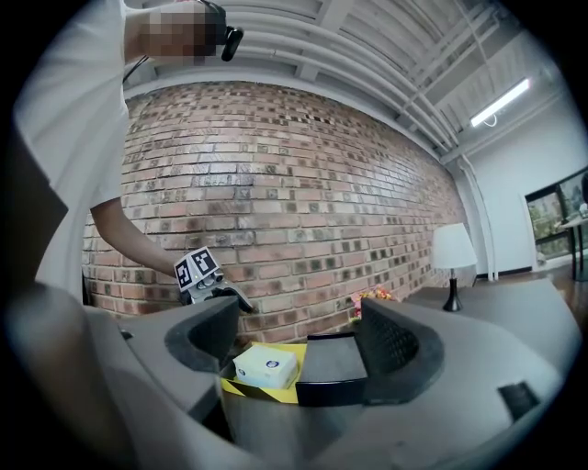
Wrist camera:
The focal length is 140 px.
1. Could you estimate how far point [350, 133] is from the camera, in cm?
The depth is 84.0 centimetres.
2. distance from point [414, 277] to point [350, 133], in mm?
Somewhere around 1088 millimetres.
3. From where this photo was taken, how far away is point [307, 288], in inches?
19.7 inches from the camera.
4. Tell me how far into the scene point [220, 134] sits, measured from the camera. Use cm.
About 54.0 centimetres.
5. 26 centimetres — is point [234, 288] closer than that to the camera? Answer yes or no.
no
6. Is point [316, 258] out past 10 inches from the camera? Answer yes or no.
yes
